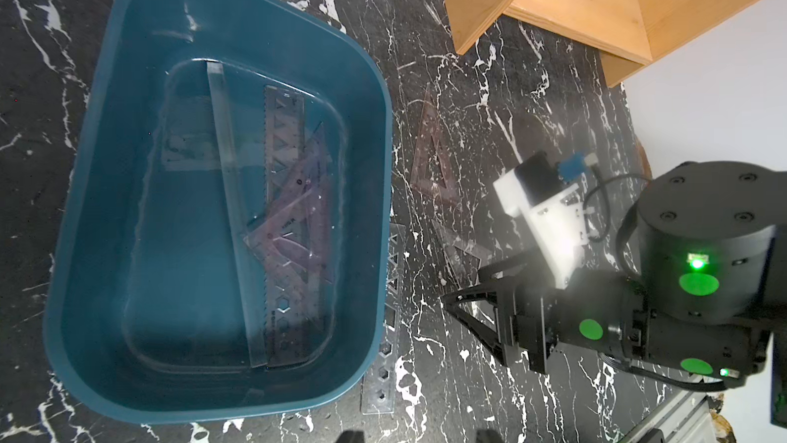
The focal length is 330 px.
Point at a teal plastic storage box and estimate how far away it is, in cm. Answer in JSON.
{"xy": [107, 237], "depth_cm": 18.9}
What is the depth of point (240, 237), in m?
0.247
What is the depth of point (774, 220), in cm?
14.0
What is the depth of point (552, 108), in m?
0.495
